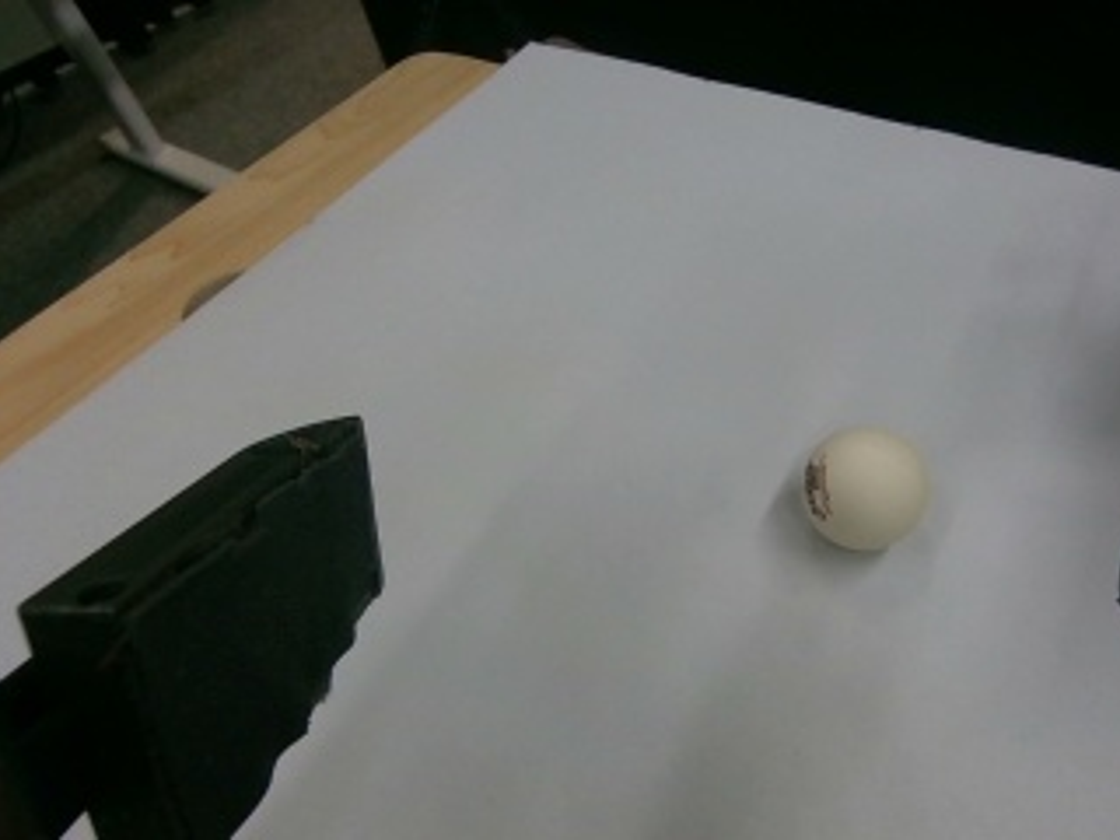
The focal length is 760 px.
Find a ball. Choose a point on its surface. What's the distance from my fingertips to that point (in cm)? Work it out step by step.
Where the fingertips would meet: at (743, 470), depth ≈ 11.4 cm
Ball: at (866, 488), depth ≈ 23.0 cm
Forward = object depth - fingertip depth = 23.0 - 11.4 = 11.6 cm
Right of the fingertips ≈ 4.7 cm
Down from the fingertips ≈ 1.3 cm
Straight-line distance = √(forward² + right² + down²) = √(11.6² + 4.7² + 1.3²) = 12.6 cm
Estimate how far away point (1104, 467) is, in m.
0.274
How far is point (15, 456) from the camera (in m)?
0.291
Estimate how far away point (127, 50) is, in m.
1.840
